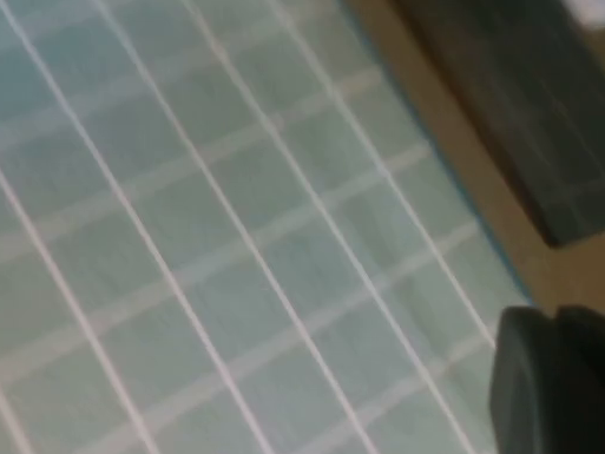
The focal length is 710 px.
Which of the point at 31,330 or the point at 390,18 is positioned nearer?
the point at 31,330

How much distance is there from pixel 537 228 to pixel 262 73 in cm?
15.0

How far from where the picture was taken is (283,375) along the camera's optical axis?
31.2cm

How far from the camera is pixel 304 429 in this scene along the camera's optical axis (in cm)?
30.8

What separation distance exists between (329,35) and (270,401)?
18.9cm

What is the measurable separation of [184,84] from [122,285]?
103 millimetres

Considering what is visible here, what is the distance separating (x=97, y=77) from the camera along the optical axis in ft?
1.07

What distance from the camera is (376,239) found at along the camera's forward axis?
0.35 metres

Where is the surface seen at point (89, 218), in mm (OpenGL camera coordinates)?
(-92, 4, -305)

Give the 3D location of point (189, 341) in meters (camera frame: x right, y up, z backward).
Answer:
(-0.048, -0.049, -0.302)

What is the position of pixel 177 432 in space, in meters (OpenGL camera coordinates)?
(-0.051, -0.084, -0.290)

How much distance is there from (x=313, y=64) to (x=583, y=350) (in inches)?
11.25

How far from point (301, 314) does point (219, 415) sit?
5.8cm

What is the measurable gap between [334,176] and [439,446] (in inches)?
5.28

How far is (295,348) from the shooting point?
317 mm

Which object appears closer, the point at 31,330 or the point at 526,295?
the point at 31,330

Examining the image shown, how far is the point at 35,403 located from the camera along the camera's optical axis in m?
0.28

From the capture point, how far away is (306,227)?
336 millimetres

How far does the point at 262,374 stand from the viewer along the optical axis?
30.9 centimetres

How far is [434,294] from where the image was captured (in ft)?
1.14
